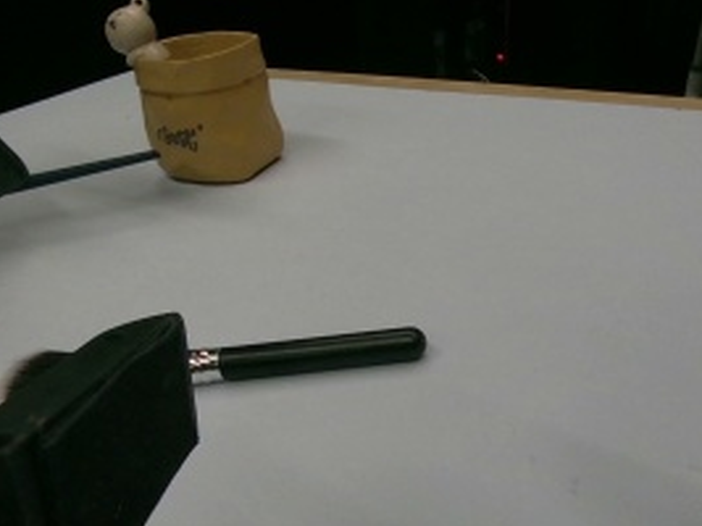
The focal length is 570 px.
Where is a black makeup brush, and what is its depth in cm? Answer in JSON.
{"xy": [235, 364], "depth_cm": 20.2}
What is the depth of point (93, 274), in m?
0.287
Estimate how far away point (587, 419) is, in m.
0.179
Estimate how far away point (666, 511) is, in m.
0.150
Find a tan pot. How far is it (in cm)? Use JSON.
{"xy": [211, 119], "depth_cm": 33.5}
